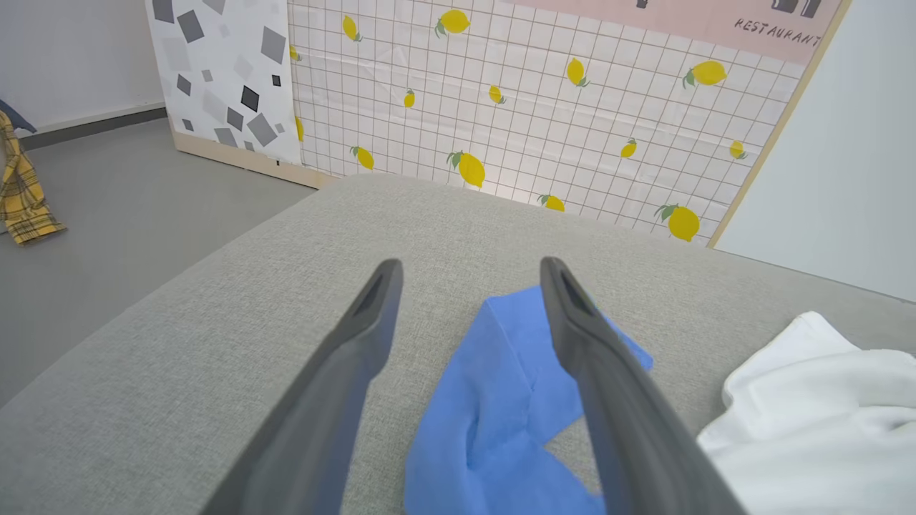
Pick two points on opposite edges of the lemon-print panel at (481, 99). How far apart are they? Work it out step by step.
Physical span ≈ 124.4 cm
Edges: (288, 62), (759, 152)
Apparent span = sqrt((759 - 288)^2 + (152 - 62)^2) = 480 px
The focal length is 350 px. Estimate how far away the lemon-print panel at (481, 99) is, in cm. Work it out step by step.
Depth = focal length * physical span / apparent span = 350 * 124.4 / 480 = 90.7 cm
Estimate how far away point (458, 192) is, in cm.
48.7
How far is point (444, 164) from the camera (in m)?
1.017
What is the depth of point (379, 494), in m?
0.173
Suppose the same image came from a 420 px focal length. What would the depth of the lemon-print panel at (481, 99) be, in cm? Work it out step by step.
Depth = focal length * physical span / apparent span = 420 * 124.4 / 480 = 108.8 cm
